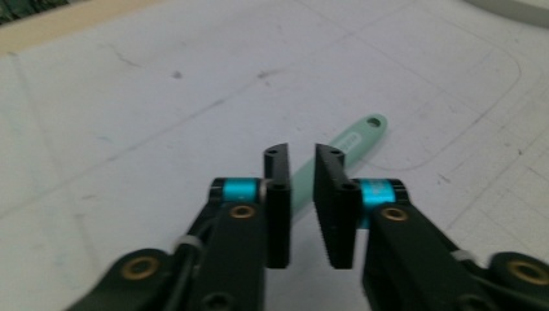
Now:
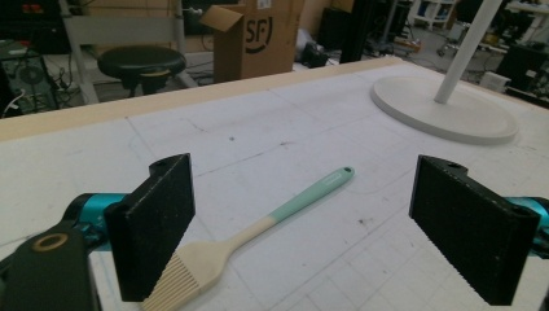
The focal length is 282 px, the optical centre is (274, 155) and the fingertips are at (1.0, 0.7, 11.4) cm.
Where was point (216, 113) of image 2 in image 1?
[159, 27]
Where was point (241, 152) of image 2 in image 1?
[189, 101]
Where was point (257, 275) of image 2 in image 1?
out of view
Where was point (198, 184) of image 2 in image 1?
[107, 179]
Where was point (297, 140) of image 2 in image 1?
[288, 65]
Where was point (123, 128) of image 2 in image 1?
[4, 76]
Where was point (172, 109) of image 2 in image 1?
[90, 29]
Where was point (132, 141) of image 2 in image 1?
[12, 101]
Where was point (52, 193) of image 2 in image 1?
out of view
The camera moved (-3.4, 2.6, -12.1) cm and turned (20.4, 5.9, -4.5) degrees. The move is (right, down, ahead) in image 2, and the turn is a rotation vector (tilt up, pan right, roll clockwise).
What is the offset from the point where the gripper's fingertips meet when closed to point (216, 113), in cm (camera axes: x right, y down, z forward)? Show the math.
In image 1: (159, 27)
Lens distortion: small
Without the rotation = (159, 27) rotated by (-20.4, -5.9, 4.5) degrees = (143, 123)
Shift in x = 143 - 216 = -73 px
Pixels from centre = 143 - 274 = -131 px
Depth = (focal length * move right - pixels from centre * move ahead) / shift = (282 * (-3.4) - (-131) * (-12.1)) / (-73) = (-958.8 - 1585.1) / (-73) = -2543.9 / (-73) = 34.8 cm
Right of the camera = (x - centre x) * depth / focal length = (216 - 274) * 34.8 / 282 = -7.2 cm
Down from the camera = (y - centre y) * depth / focal length = (113 - 155) * 34.8 / 282 = -5.2 cm
Offset = (right, down, depth) - fingertips = (-7.2, -5.2, 34.8) - (1.0, 0.7, 11.4) = (-8.2, -5.9, 23.4) cm
Would closing now pinch that exact spot? no
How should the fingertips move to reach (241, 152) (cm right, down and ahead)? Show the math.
In image 1: (189, 101)
Lens distortion: small
Without the rotation = (189, 101) rotated by (-20.4, -5.9, 4.5) degrees = (158, 194)
Shift in x = 158 - 241 = -83 px
Pixels from centre = 158 - 274 = -116 px
Depth = (focal length * move right - pixels from centre * move ahead) / shift = (282 * (-3.4) - (-116) * (-12.1)) / (-83) = (-958.8 - 1403.6) / (-83) = -2362.4 / (-83) = 28.5 cm
Right of the camera = (x - centre x) * depth / focal length = (241 - 274) * 28.5 / 282 = -3.3 cm
Down from the camera = (y - centre y) * depth / focal length = (152 - 155) * 28.5 / 282 = -0.3 cm
Offset = (right, down, depth) - fingertips = (-3.3, -0.3, 28.5) - (1.0, 0.7, 11.4) = (-4.3, -1.0, 17.1) cm
Would closing now pinch that exact spot? no
